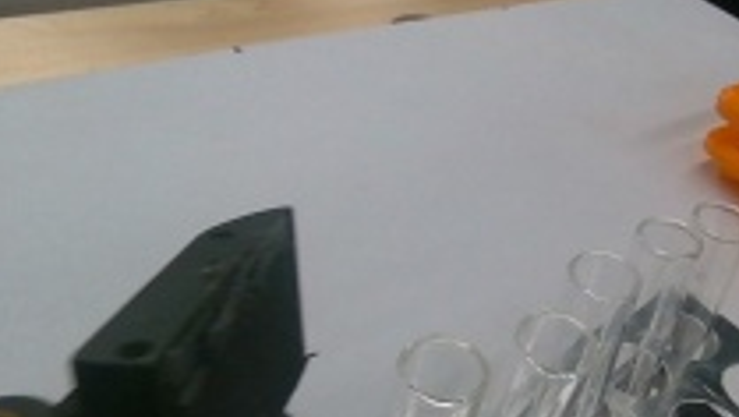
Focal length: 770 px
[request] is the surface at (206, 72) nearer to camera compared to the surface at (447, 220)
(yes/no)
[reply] No.
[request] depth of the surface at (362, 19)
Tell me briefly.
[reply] About 53.1 centimeters.
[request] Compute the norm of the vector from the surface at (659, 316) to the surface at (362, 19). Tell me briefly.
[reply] About 39.6 centimeters, straight-line.
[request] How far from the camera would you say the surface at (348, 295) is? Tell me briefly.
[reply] I'd say 29.8 centimeters.
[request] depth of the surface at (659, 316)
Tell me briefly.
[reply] Looks like 17.2 centimeters.
